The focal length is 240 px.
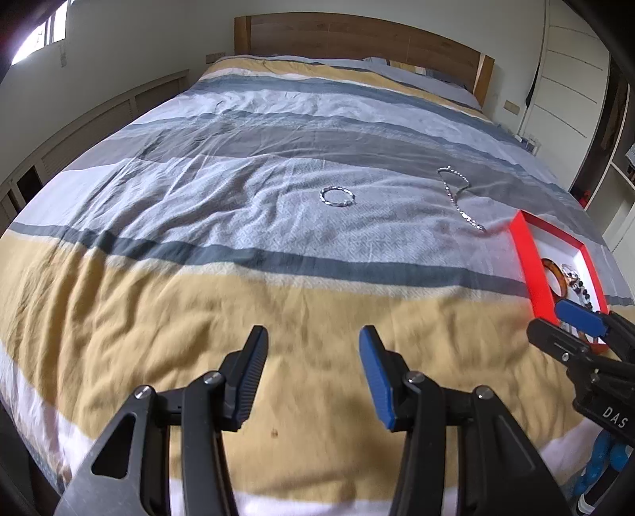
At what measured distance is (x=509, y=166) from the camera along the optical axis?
1.513 ft

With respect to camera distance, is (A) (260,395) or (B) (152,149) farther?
(B) (152,149)

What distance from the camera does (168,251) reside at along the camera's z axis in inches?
8.20

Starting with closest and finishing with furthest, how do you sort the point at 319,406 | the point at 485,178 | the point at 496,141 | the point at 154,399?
1. the point at 154,399
2. the point at 319,406
3. the point at 485,178
4. the point at 496,141

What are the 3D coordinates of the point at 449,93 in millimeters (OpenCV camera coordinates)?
(825, -1058, 1030)

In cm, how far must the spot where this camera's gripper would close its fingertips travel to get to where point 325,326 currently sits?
4.6

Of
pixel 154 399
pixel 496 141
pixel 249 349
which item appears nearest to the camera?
pixel 154 399

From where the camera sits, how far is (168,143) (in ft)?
1.213

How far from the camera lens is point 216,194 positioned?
262 millimetres

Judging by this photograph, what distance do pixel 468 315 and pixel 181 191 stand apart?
346mm

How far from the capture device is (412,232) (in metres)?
0.249

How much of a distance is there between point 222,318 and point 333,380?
0.092 m

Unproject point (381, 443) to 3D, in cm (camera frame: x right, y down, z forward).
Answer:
(4.1, 10.6, 11.4)

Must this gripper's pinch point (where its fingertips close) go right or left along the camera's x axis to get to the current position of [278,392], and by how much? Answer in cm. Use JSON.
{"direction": "left", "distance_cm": 2.3}

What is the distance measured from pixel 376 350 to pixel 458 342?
0.118m

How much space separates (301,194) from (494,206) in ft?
1.045

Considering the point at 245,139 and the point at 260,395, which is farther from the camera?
the point at 245,139

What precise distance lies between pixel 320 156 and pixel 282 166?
64 millimetres

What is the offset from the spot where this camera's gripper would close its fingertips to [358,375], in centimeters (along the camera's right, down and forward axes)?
(3.1, 3.8, 2.1)

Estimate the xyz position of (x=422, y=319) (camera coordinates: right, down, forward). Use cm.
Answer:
(8.8, 4.2, 18.0)

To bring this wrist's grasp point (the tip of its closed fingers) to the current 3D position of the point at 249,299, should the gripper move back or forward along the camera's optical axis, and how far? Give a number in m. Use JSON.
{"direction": "forward", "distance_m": 0.053}

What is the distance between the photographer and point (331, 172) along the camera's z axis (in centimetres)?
31.1

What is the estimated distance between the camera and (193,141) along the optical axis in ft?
1.208

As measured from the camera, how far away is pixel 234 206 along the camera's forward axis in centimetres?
25.5

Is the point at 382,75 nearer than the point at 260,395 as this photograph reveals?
No

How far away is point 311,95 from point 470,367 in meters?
0.831

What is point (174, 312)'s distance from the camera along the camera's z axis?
17.2cm
